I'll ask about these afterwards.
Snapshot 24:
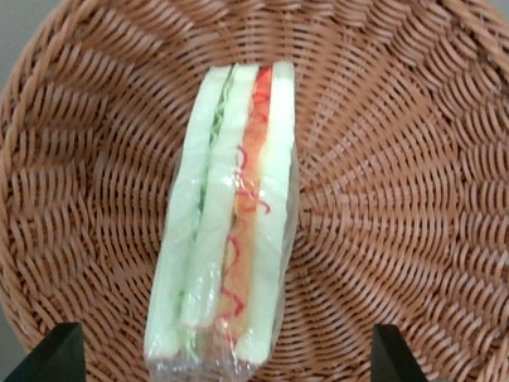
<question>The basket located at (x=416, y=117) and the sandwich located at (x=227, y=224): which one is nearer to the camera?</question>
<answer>sandwich</answer>
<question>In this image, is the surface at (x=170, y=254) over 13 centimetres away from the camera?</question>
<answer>Yes.</answer>
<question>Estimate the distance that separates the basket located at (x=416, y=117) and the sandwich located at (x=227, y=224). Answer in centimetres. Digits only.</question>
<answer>14.1</answer>
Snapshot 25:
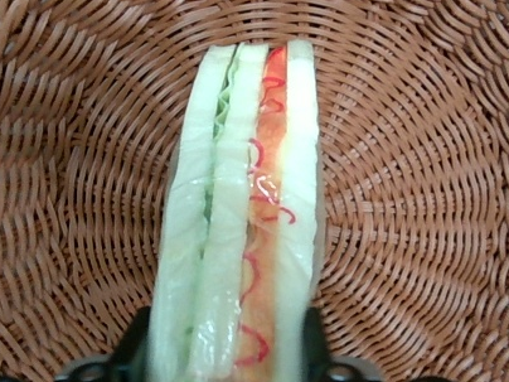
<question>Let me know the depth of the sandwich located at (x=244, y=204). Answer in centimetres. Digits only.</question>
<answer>15.0</answer>
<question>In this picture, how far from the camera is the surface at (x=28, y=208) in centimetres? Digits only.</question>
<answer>23.1</answer>
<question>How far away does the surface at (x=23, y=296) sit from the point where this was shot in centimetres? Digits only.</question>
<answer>23.1</answer>
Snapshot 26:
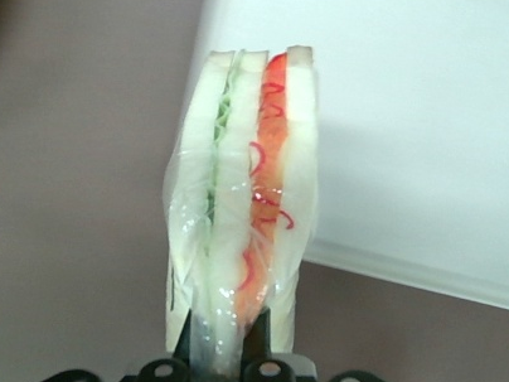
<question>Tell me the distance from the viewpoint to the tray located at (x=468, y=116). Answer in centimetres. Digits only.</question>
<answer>40.0</answer>
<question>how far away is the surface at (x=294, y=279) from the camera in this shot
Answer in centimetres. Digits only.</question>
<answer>16.3</answer>
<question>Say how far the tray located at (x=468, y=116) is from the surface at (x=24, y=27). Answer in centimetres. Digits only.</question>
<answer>37.7</answer>
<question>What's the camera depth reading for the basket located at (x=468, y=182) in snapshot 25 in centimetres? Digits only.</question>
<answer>23.3</answer>
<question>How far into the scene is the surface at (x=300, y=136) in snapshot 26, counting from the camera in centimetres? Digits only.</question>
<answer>18.1</answer>
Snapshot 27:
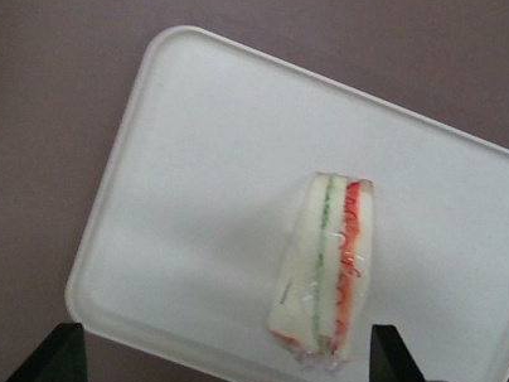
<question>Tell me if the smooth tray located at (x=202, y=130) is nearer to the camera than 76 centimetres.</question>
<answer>Yes.</answer>
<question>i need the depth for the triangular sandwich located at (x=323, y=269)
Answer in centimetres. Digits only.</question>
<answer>37.3</answer>
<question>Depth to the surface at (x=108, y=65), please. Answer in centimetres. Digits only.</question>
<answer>38.5</answer>
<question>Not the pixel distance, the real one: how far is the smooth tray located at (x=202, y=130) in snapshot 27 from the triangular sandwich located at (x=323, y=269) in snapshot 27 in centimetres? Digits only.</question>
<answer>14.4</answer>
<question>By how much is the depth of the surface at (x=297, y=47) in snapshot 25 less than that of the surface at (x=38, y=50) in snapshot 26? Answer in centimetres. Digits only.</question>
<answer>22.7</answer>
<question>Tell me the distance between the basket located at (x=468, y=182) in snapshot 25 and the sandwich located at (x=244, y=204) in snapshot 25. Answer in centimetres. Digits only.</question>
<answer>13.5</answer>
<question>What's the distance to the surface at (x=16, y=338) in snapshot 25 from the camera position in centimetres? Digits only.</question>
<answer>22.4</answer>
